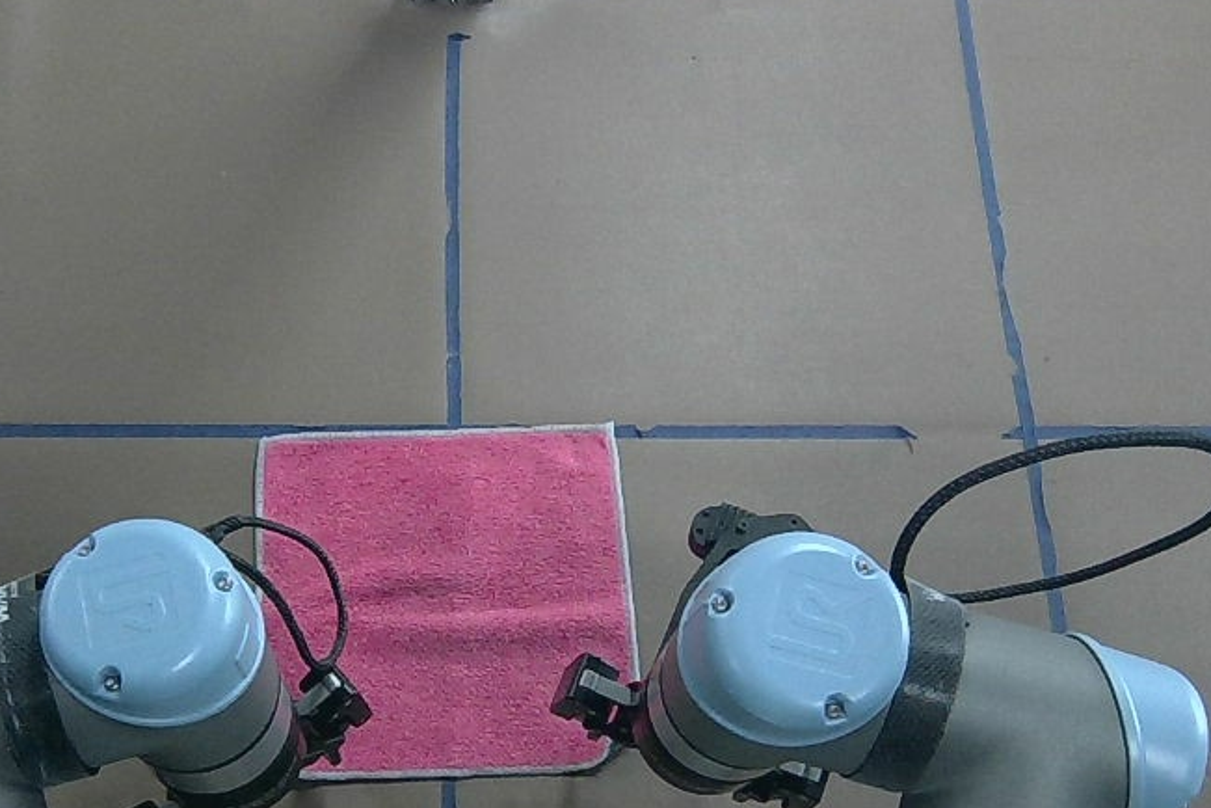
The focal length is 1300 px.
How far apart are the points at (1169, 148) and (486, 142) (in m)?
0.517
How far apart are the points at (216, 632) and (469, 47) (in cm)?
70.1
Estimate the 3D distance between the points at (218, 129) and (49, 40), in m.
0.166
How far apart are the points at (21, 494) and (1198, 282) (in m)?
0.847
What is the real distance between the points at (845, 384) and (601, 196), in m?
0.231
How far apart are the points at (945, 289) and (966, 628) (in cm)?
53.3
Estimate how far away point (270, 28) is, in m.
1.024
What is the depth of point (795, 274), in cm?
94.4
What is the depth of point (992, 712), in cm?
47.2
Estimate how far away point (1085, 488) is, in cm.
88.8
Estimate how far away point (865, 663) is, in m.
0.456
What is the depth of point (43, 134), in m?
0.979
